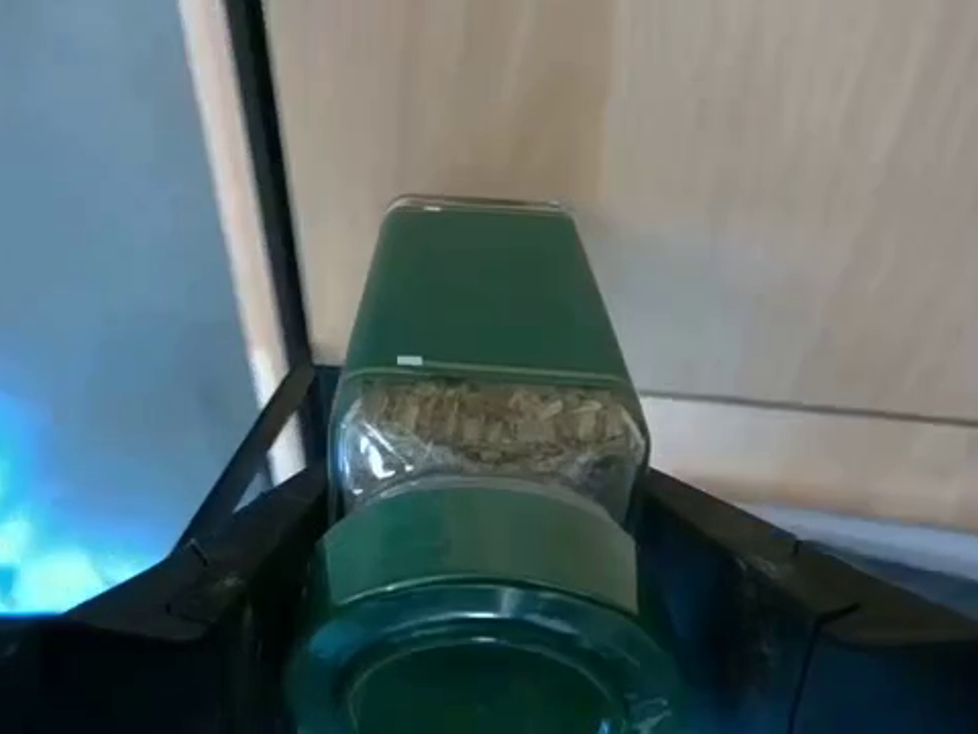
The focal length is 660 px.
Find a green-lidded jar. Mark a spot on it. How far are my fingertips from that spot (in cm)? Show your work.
Where the fingertips would meet: at (477, 487), depth ≈ 11.0 cm
Green-lidded jar: at (485, 631), depth ≈ 6.3 cm
Forward = object depth − fingertip depth = 6.3 − 11.0 = -4.7 cm
Right of the fingertips ≈ -0.3 cm
Down from the fingertips ≈ 0.6 cm
Total distance = √(forward² + right² + down²) = √((-4.7)² + (-0.3)² + 0.6²) = 4.7 cm
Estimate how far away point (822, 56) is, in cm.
11.9
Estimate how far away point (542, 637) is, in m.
0.06
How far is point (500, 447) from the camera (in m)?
0.08
